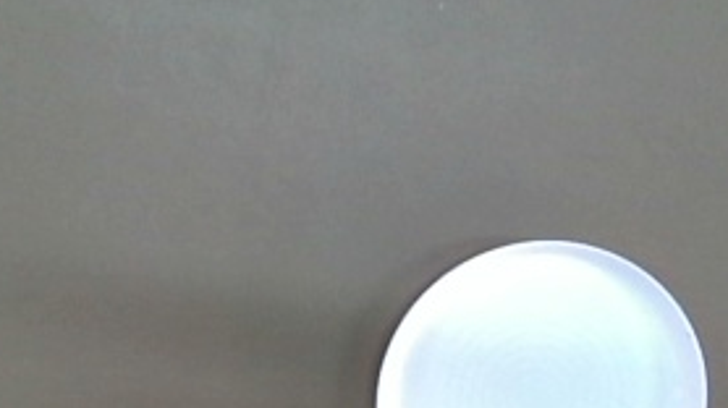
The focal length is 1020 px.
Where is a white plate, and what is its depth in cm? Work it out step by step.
Location: (543, 385)
Endpoints: (378, 401), (705, 401)
Apparent size = 705 - 378 = 327 px
Actual size: about 18.6 cm
Distance from the camera = focal length * actual size / apparent size = 1020 * 18.6 / 327 = 58.0 cm
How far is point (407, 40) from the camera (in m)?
0.553
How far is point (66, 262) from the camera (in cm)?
57.2
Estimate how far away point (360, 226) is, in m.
0.570
